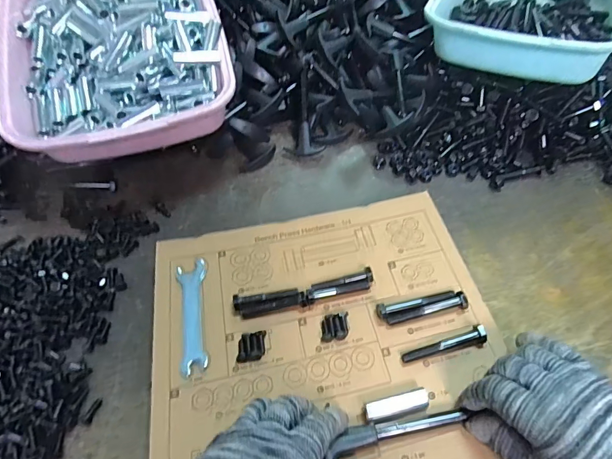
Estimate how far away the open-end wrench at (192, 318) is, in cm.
36.3
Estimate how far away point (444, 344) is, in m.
0.347
